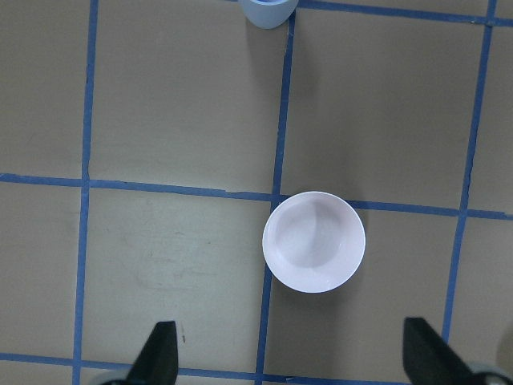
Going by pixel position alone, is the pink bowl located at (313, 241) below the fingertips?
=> No.
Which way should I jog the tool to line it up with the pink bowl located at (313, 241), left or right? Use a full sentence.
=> Relative to my fingers, the pink bowl located at (313, 241) is on my right.
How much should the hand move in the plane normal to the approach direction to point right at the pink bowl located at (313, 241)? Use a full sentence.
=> The in-plane displacement from the gripper axis to the pink bowl located at (313, 241) amounts to 5.5 centimeters right and 3.8 centimeters down.
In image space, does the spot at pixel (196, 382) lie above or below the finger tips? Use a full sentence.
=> In the frame, the spot at pixel (196, 382) is below the finger tips.
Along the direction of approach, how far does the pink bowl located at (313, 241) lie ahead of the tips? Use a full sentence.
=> Ignoring sideways offset, the pink bowl located at (313, 241) is ahead of the fingertips along the gripper's axis by 31.1 centimeters.
